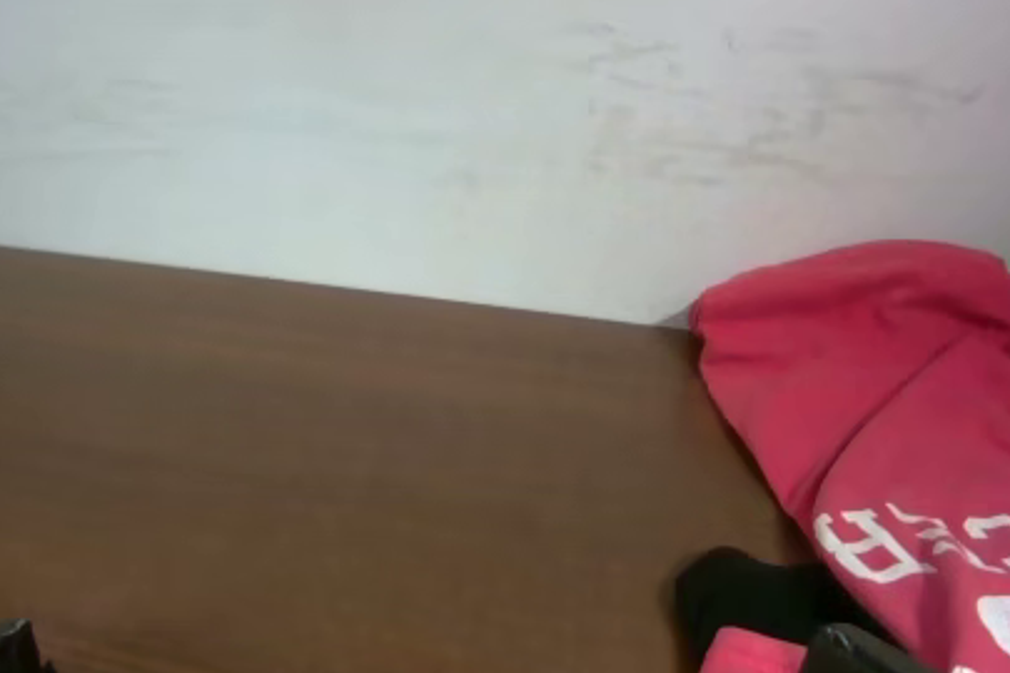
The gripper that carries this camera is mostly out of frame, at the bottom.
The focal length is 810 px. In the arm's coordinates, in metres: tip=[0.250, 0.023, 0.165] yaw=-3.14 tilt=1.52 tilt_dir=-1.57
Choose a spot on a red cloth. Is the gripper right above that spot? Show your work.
Red cloth: at (1008, 519)
Spot straight below the gripper: below the image
Gap right in the image ≈ 0.280 m
Gap up in the image ≈ 0.233 m
Image right, in the arm's axes = (cos(yaw), sin(yaw)) = (cos(-3.14), sin(-3.14)) = (-1.000, -0.002)
Image up, in the arm's axes = (-sin(yaw), cos(yaw)) = (0.002, -1.000)
Move = gap right × image right + gap up × image up = 0.280 × (-1.000, -0.002) + 0.233 × (0.002, -1.000) = (-0.280, -0.234) m
New position = tip + move = (0.250, 0.023) + (-0.280, -0.234) = (-0.030, -0.211) m
Distance to move = √((-0.280)² + (-0.234)²) = 0.365 m
Lined up (within 0.02 m)? 0.365 ≥ 0.02, so no
